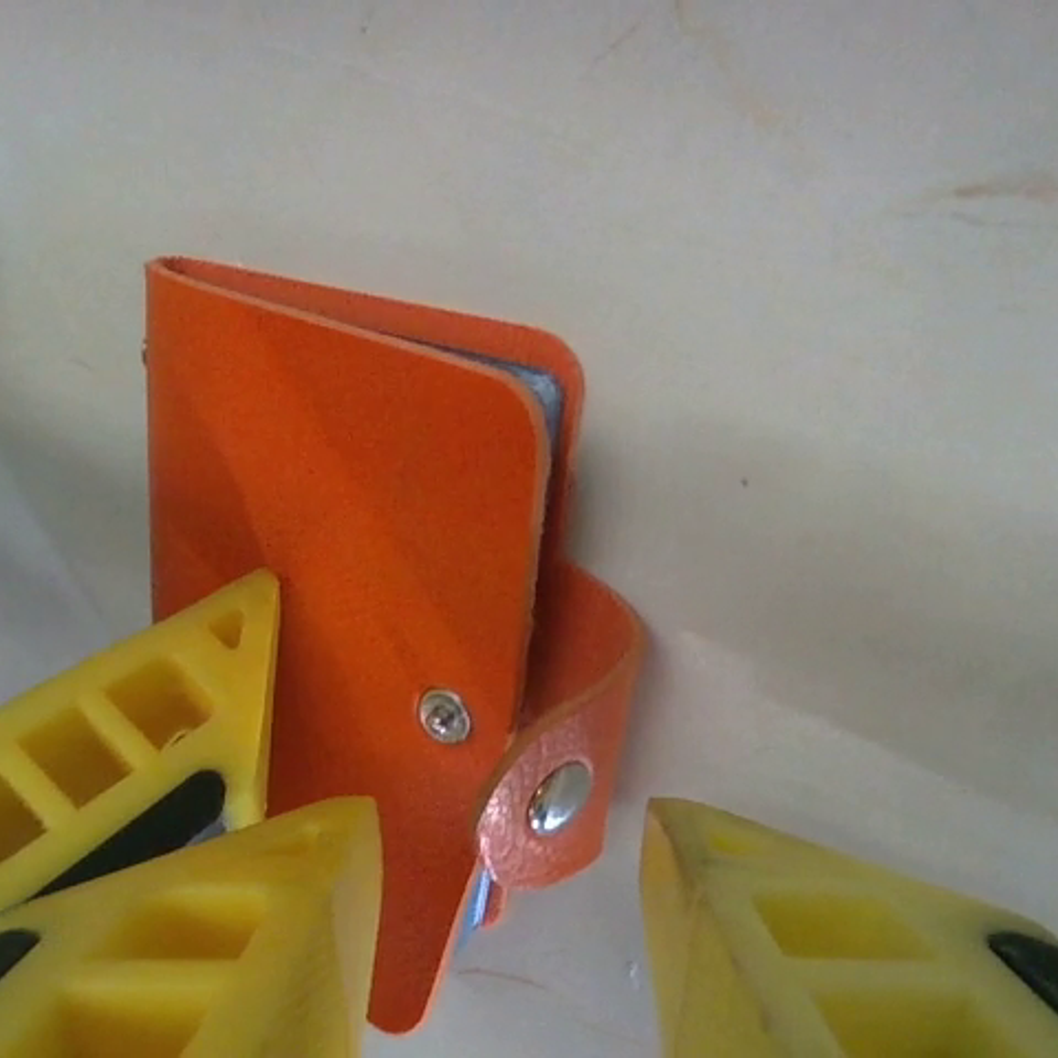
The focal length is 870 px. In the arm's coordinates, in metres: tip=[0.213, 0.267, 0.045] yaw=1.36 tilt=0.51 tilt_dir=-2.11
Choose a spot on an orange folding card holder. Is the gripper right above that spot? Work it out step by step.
Orange folding card holder: pixel (349, 441)
Spot straight below the gripper: (554, 787)
Error right in the image: about -0.034 m
Error up in the image: about 0.037 m
Image right, in the arm's axes = (cos(yaw), sin(yaw)) = (cos(1.36), sin(1.36)) = (0.209, 0.978)
Image up, in the arm's axes = (-sin(yaw), cos(yaw)) = (-0.978, 0.209)
Move = error right * image right + error up * image up = -0.034 * (0.209, 0.978) + 0.037 * (-0.978, 0.209) = (-0.043, -0.026) m
Goal = tip + move = (0.213, 0.267) + (-0.043, -0.026) = (0.170, 0.241) m
Distance to move = sqrt((-0.043)^2 + (-0.026)^2) = 0.050 m
Lined up (within 0.02 m)? 0.050 >= 0.02, so no
